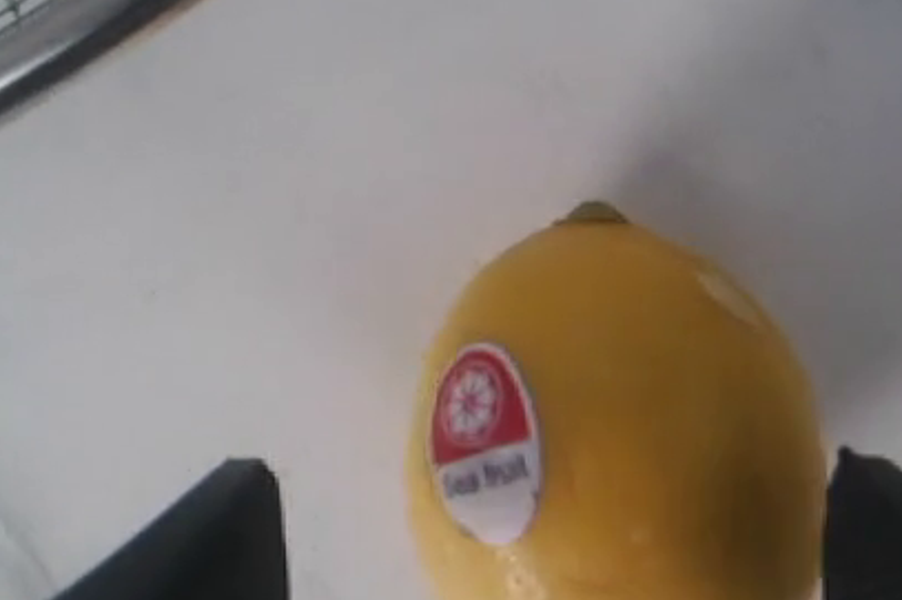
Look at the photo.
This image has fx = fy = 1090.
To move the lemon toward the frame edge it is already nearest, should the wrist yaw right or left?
left
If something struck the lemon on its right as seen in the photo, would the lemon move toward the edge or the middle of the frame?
the middle
